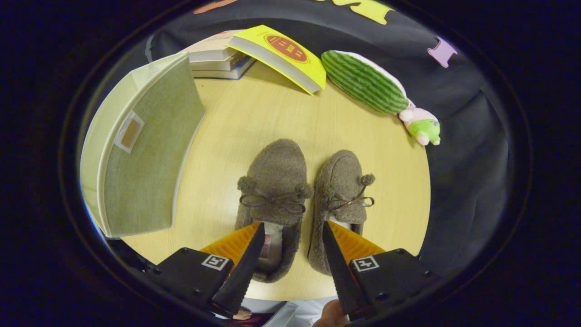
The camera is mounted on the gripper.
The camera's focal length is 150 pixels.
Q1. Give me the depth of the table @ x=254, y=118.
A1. 26.3 centimeters

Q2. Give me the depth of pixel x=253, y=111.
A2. 26.7 centimeters

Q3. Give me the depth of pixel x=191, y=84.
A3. 14.0 centimeters

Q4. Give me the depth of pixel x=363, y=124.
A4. 33.5 centimeters

